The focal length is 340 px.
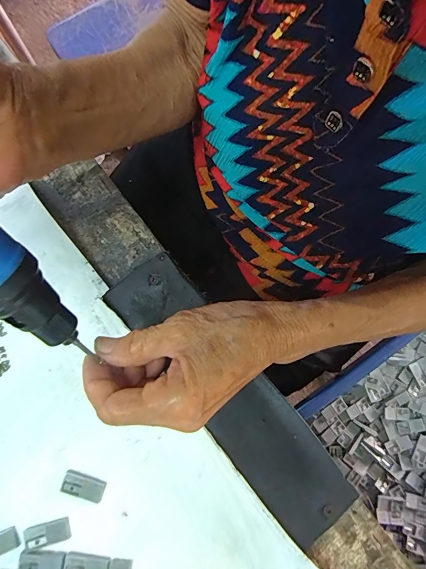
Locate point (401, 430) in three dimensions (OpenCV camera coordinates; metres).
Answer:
(0.211, 0.163, 0.382)

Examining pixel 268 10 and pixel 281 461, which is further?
pixel 281 461

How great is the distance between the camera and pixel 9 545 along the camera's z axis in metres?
0.224

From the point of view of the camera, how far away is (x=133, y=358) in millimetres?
190

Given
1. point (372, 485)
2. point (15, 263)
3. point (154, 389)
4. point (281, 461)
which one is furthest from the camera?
point (372, 485)

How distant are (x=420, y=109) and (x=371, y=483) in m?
0.377

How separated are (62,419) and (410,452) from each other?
14.27 inches

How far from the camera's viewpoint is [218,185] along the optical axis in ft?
1.007

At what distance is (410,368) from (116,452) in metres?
0.346

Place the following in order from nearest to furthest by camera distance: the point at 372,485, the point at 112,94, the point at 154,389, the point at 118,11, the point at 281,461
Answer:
the point at 154,389 → the point at 112,94 → the point at 281,461 → the point at 372,485 → the point at 118,11

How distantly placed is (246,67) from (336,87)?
0.197 feet

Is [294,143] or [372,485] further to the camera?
[372,485]

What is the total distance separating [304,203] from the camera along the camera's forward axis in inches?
9.98

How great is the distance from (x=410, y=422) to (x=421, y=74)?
0.359 metres

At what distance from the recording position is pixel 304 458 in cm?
22.4

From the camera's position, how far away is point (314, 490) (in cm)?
21.9

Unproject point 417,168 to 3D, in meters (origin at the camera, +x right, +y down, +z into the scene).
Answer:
(0.111, -0.063, 0.186)

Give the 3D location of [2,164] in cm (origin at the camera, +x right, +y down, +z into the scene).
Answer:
(-8.6, -4.9, 13.9)

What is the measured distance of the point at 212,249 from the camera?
38.3cm

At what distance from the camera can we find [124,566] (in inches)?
8.70

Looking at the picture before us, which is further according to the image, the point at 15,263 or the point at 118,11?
the point at 118,11

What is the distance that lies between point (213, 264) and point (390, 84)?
0.241 m

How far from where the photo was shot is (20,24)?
44.91 inches
